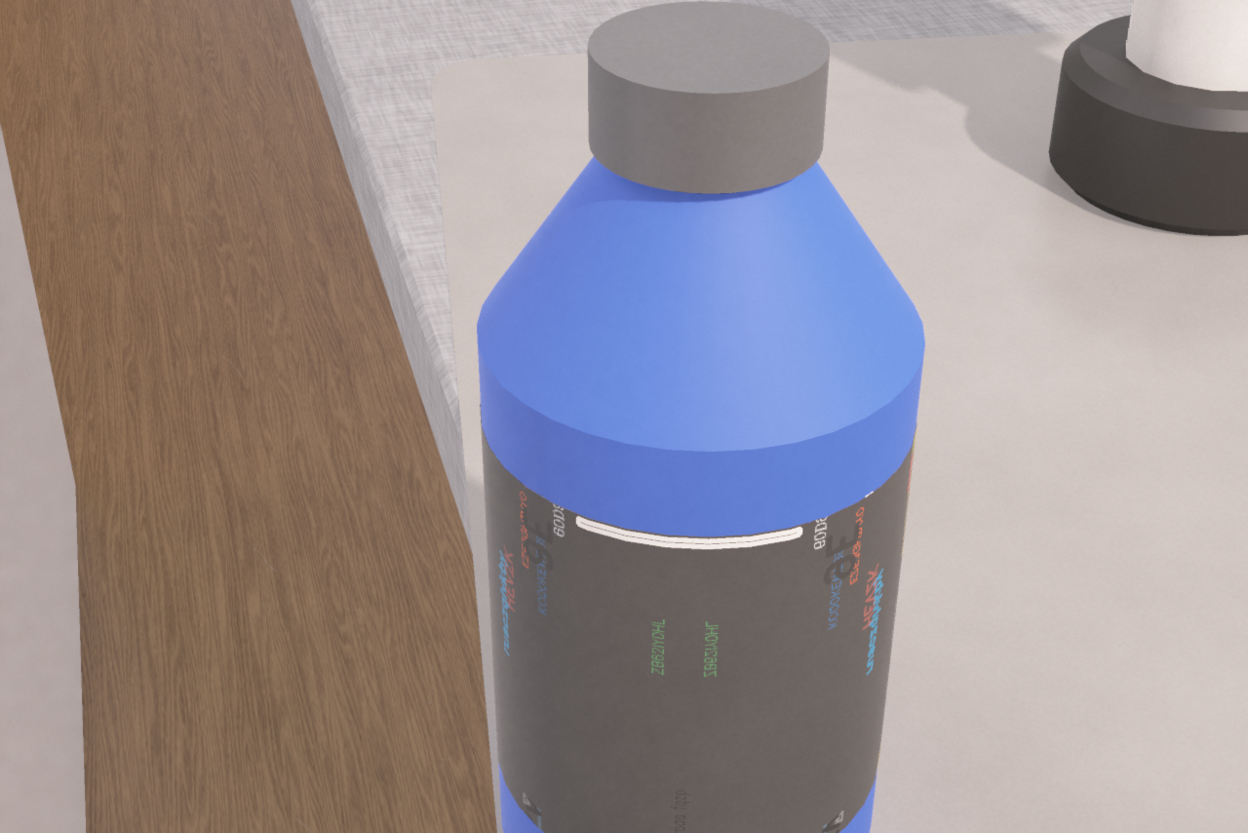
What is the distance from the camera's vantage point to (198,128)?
2.720 m

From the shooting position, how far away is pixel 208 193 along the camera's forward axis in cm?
253.5

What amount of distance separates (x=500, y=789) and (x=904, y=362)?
0.102 metres

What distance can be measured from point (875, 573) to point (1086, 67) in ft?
0.862

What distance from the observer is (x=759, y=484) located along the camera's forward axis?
0.221 meters

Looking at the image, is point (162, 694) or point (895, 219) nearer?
point (895, 219)

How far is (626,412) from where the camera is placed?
0.719 ft

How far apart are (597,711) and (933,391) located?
6.88 inches

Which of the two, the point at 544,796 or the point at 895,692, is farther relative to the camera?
the point at 895,692

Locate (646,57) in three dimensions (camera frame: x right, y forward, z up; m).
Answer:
(0.003, 0.217, 0.044)

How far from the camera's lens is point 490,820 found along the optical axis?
1.537 meters

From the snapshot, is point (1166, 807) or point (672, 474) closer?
point (672, 474)

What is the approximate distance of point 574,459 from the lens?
0.736 ft

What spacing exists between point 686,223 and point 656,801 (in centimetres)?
8.5

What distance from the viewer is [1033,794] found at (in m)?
0.295

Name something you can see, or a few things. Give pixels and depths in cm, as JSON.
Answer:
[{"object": "bottle", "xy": [696, 453], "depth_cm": 21.8}]

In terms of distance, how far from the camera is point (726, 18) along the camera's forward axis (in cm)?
22.8

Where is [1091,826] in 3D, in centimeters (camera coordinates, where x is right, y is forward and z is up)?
(7.6, 28.9, -6.7)
